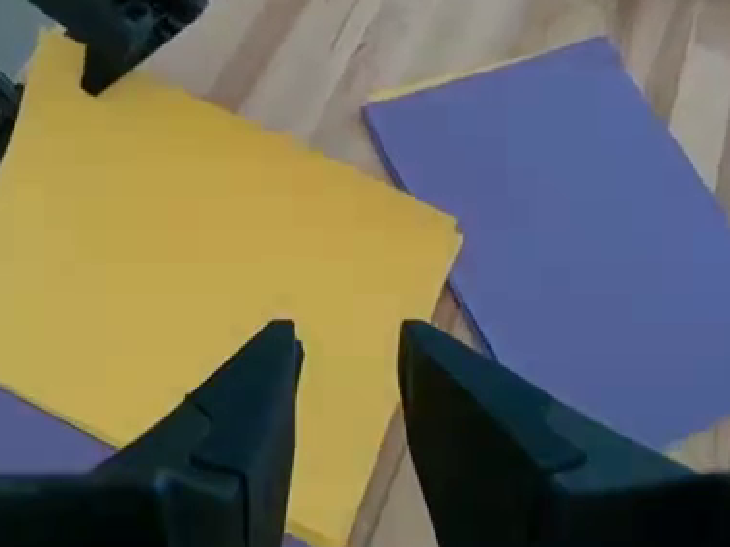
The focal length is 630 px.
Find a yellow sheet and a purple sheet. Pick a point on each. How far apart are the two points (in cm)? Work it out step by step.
Yellow sheet: pixel (168, 229), depth ≈ 44.1 cm
Purple sheet: pixel (624, 300), depth ≈ 45.0 cm
Gap across the image ≈ 33.1 cm
Depth gap = 45.0 − 44.1 = 0.9 cm
Distance = √(gap across the image² + depth gap²) = √(33.1² + 0.9²) = 33.1 cm
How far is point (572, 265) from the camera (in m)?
0.458
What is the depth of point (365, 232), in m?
0.452
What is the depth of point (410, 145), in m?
0.488
